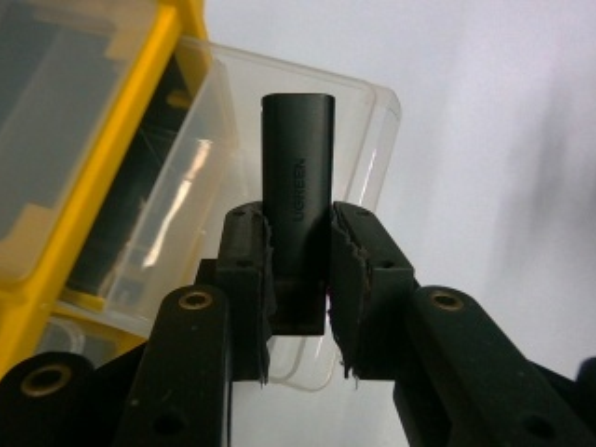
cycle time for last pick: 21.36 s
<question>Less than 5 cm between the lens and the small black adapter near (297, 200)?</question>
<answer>No.</answer>
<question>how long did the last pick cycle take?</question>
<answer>The last pick cycle took 21.36 s.</answer>
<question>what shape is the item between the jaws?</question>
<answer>a slim rectangular bar</answer>
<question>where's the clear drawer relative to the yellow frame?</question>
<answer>The clear drawer is pulled partway out of the yellow frame, on its right side.</answer>
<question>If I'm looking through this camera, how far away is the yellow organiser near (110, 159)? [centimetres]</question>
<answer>Approximately 13.9 cm.</answer>
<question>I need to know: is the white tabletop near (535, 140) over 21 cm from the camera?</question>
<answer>Yes.</answer>
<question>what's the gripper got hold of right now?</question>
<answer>a small black UGREEN device</answer>
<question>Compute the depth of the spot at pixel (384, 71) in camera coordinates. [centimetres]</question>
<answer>About 29.2 cm.</answer>
